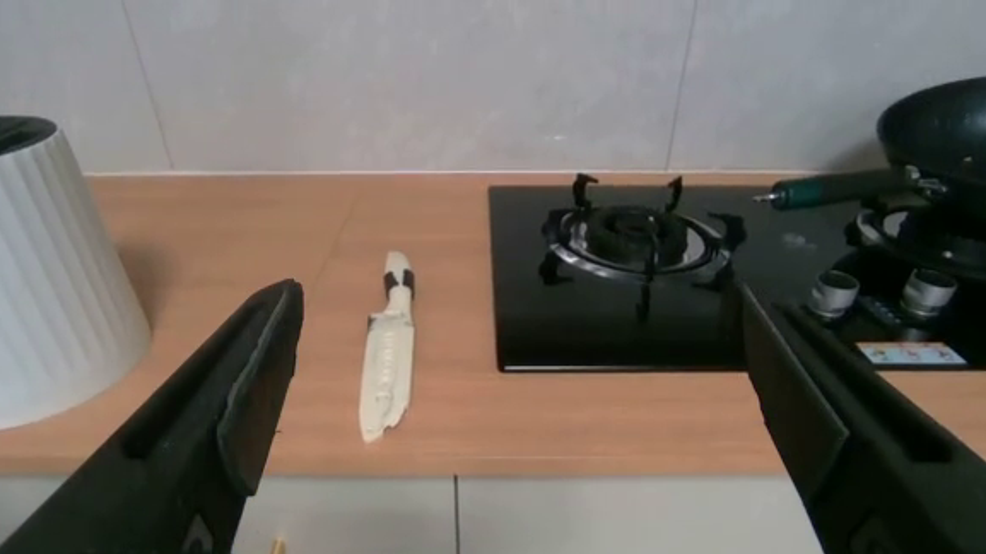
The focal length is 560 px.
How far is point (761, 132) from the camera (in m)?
0.838
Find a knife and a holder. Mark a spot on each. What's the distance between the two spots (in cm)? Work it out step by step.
Knife: pixel (387, 342), depth ≈ 46.4 cm
Holder: pixel (16, 265), depth ≈ 40.2 cm
Offset across the image ≈ 26.7 cm
Depth offset = 46.4 − 40.2 = 6.2 cm
Straight-line distance = √(offset across the image² + depth offset²) = √(26.7² + 6.2²) = 27.4 cm
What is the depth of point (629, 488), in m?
0.448
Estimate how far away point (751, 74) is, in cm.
79.0
